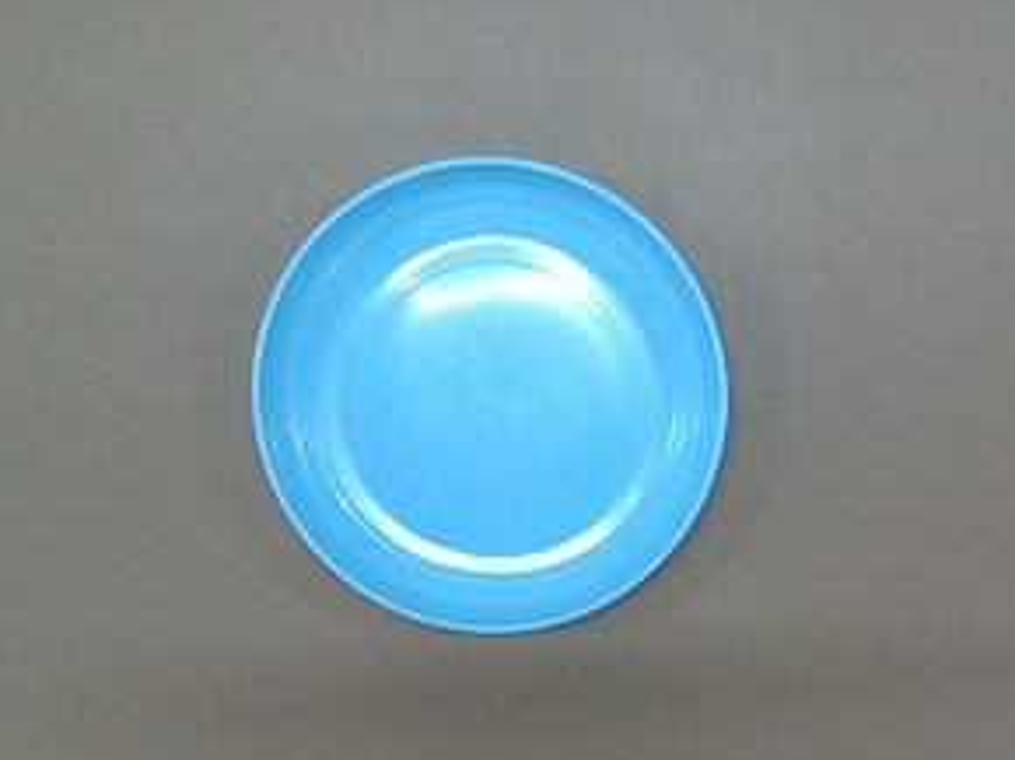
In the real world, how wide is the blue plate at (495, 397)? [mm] I'd put it at 199 mm.
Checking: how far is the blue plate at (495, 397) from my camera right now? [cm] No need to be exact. Around 58 cm.
